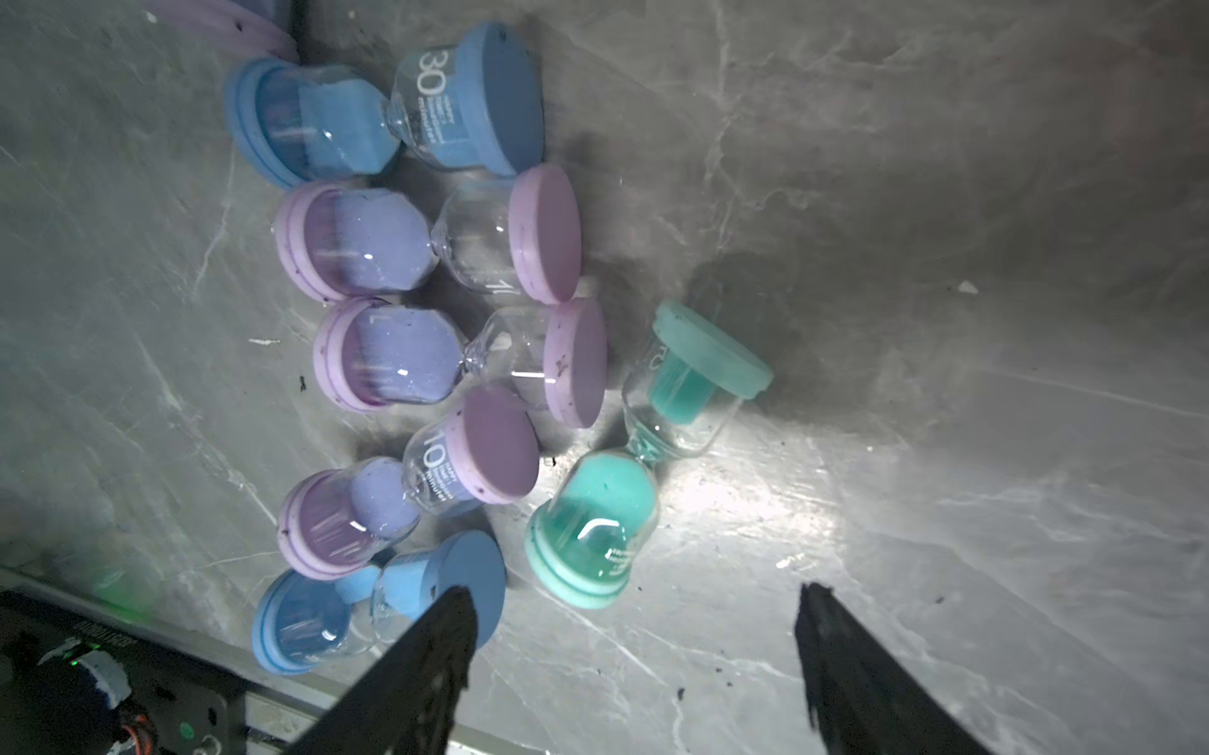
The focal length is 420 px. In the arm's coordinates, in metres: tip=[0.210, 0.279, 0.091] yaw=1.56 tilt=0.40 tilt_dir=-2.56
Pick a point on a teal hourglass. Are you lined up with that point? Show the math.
Teal hourglass: pixel (645, 452)
Where the gripper would land: (675, 473)
Gap right in the image ≈ -0.009 m
Gap up in the image ≈ 0.015 m
Image right, in the arm's axes = (cos(yaw), sin(yaw)) = (cos(1.56), sin(1.56)) = (0.011, 1.000)
Image up, in the arm's axes = (-sin(yaw), cos(yaw)) = (-1.000, 0.011)
Move = gap right × image right + gap up × image up = -0.009 × (0.011, 1.000) + 0.015 × (-1.000, 0.011) = (-0.015, -0.009) m
Goal = tip + move = (0.210, 0.279) + (-0.015, -0.009) = (0.195, 0.270) m
Distance to move = √((-0.015)² + (-0.009)²) = 0.017 m
Lined up (within 0.02 m)? 0.017 < 0.02, so yes
